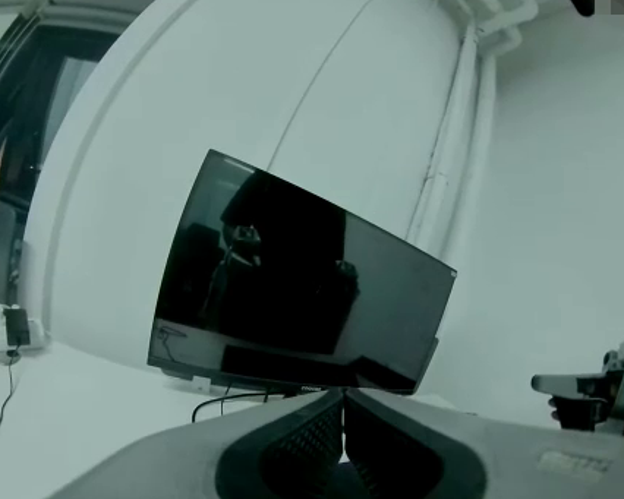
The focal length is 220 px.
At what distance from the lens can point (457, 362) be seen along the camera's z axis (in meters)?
0.761

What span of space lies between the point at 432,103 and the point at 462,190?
1.325 ft

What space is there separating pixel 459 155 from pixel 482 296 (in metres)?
0.645

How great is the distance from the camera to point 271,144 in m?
0.592

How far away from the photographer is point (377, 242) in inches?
17.22

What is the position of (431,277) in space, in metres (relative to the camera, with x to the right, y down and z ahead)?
(0.290, 0.063, 0.487)

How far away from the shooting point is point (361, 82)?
2.213ft

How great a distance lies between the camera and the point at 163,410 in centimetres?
32.5

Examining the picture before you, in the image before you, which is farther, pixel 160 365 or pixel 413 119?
pixel 413 119

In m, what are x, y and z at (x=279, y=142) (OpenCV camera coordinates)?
(-0.095, -0.295, 0.599)

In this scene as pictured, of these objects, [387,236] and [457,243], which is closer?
[387,236]

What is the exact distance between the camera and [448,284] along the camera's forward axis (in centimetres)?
50.8

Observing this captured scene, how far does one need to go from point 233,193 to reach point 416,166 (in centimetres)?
69.5

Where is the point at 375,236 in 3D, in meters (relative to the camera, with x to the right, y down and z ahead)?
(0.127, -0.029, 0.435)

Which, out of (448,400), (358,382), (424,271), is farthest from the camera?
(448,400)

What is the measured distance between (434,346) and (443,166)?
26.27 inches

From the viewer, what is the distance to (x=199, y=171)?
33.9cm

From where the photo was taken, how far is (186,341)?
335 mm

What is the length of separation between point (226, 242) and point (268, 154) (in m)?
0.341

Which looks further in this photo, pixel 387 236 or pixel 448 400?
pixel 448 400

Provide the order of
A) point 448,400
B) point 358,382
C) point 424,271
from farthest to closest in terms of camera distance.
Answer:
point 448,400 > point 424,271 > point 358,382

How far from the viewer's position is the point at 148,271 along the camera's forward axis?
0.492 meters

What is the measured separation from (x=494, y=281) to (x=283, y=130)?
994mm
